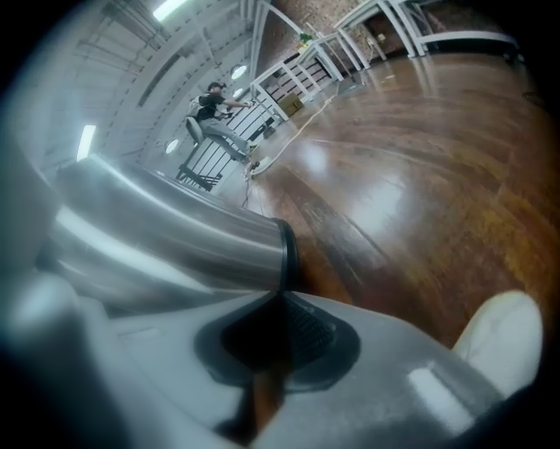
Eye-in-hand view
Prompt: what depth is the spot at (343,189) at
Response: Around 24.6 cm.

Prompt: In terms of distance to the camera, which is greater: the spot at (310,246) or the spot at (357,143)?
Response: The spot at (357,143).

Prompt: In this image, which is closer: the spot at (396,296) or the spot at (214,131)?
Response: The spot at (396,296).

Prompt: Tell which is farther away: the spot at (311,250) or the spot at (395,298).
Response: The spot at (311,250).

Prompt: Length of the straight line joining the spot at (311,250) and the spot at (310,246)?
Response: Around 0.8 cm.

